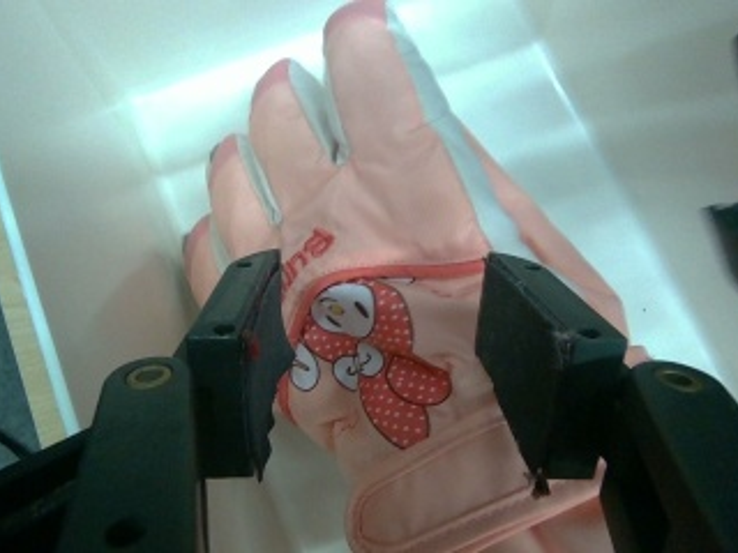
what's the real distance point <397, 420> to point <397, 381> My estimate is 0.8 centimetres.
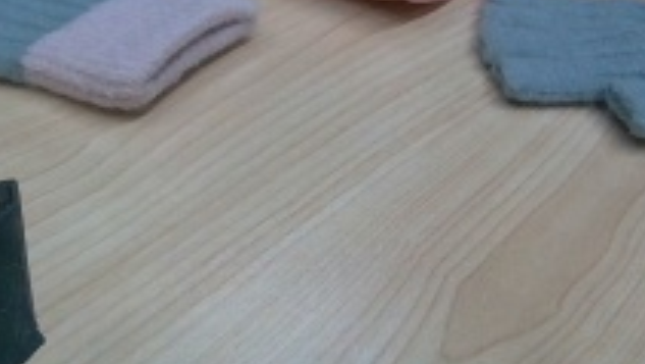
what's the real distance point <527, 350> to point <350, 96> My estimate is 11.7 centimetres.
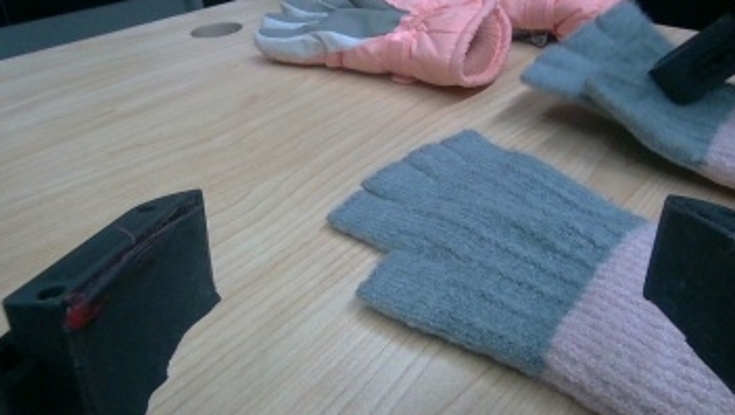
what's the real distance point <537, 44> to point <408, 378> My estimate is 31.0 centimetres.
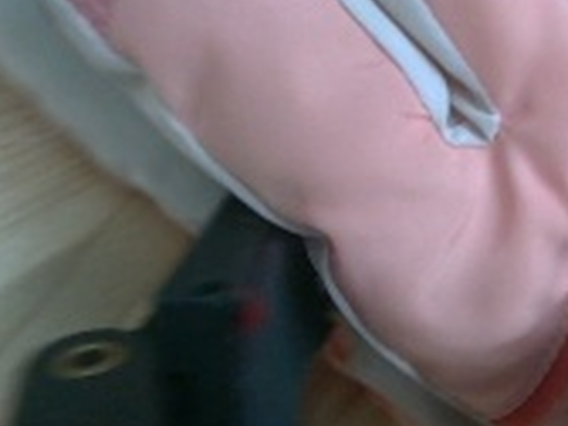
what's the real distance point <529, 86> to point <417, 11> My estimate is 1.5 centimetres.
